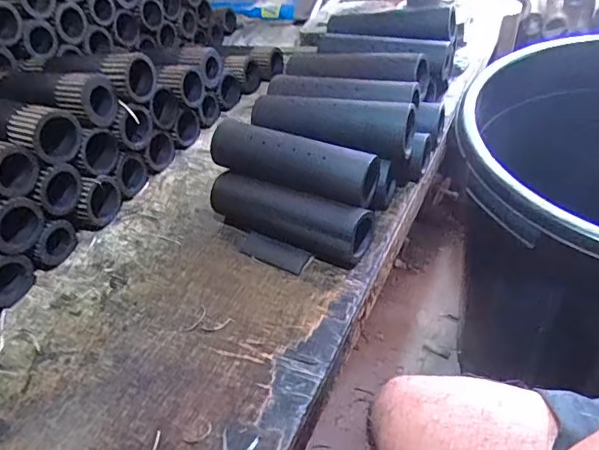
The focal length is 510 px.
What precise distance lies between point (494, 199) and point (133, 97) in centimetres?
43.1

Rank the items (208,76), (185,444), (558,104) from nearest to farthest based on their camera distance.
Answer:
(185,444)
(208,76)
(558,104)

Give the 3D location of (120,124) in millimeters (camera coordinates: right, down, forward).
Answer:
(-210, -118, 602)

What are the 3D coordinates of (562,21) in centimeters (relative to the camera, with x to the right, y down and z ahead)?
(48.8, -37.7, 94.9)

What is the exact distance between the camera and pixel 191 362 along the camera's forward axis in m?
0.452

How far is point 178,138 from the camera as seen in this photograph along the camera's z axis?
0.698 metres

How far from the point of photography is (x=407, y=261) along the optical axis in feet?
3.805

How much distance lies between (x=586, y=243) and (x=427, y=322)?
59.0 centimetres

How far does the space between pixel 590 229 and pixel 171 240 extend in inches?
17.10

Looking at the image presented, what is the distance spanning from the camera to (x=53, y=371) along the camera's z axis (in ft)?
1.524

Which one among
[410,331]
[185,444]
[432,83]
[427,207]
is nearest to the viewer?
[185,444]

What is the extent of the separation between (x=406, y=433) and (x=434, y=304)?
721 mm

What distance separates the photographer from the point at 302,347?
451mm

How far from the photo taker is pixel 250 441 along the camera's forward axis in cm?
39.4

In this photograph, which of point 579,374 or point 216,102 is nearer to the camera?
point 579,374

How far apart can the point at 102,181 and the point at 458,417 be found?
1.469ft

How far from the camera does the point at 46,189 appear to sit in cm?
53.4

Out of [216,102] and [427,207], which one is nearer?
[216,102]

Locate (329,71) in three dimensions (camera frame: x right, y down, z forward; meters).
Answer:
(0.040, -0.204, 0.684)

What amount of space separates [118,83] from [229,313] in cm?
29.7

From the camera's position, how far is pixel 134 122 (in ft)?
2.014

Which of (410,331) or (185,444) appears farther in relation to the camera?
(410,331)

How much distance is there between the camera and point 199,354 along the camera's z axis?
45.7cm
